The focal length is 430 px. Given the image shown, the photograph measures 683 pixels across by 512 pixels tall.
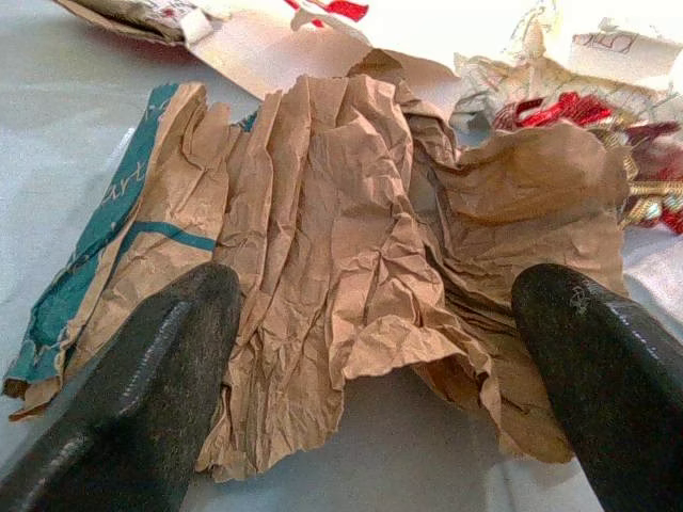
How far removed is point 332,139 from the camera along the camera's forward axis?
11.6 centimetres

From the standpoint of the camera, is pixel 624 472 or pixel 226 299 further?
pixel 226 299

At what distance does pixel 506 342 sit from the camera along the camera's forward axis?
0.343ft

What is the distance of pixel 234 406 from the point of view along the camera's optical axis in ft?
0.293

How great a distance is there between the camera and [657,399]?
6.1cm

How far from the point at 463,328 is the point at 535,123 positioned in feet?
0.285

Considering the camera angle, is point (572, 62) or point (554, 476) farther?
point (572, 62)

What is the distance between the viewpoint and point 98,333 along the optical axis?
9.1 centimetres

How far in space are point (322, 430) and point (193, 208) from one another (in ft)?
0.216

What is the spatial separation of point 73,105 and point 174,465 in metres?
0.146

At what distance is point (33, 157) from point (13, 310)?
6.4 centimetres

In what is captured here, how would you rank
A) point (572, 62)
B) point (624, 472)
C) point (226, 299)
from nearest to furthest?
1. point (624, 472)
2. point (226, 299)
3. point (572, 62)

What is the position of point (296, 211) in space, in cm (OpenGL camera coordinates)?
(-1.2, 1.1, -11.3)

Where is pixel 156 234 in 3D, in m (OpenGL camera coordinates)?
(-0.047, 0.004, -0.108)

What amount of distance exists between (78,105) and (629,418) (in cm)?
18.7

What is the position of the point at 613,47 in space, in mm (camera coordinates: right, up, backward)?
(108, 82, -172)

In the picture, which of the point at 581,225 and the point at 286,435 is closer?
the point at 286,435

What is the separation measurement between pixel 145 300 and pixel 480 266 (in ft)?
0.271

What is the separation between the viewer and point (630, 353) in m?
0.065

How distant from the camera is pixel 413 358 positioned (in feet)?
0.255

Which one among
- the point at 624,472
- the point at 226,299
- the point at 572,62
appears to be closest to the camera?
the point at 624,472

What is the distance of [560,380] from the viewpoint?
0.082 m

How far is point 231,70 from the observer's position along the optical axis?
7.06 inches
